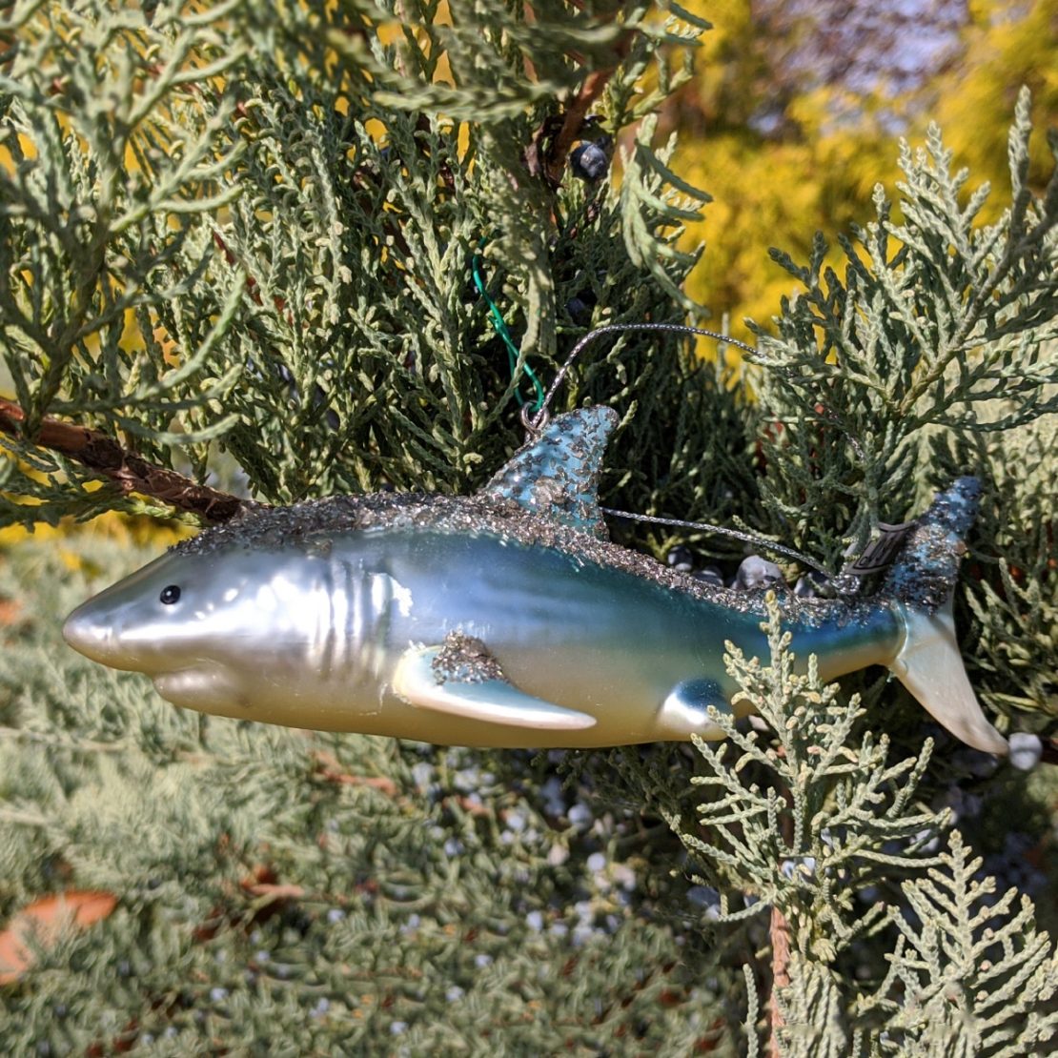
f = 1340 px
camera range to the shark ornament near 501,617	0.18 m
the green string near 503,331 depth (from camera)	0.21 m
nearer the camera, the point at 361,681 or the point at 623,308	The point at 361,681
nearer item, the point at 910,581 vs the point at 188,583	The point at 188,583
